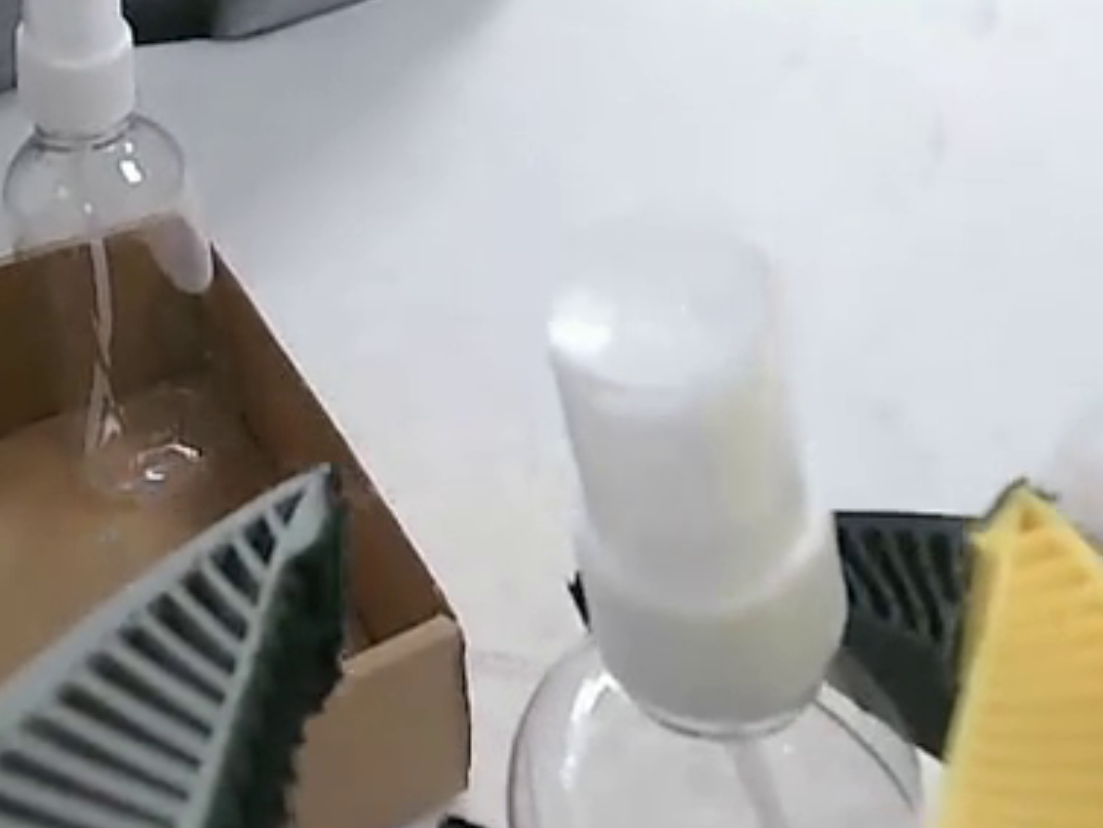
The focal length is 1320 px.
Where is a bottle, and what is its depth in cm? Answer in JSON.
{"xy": [100, 171], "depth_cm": 28.5}
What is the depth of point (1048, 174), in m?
0.39
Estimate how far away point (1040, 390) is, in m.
0.32
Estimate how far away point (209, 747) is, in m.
0.09
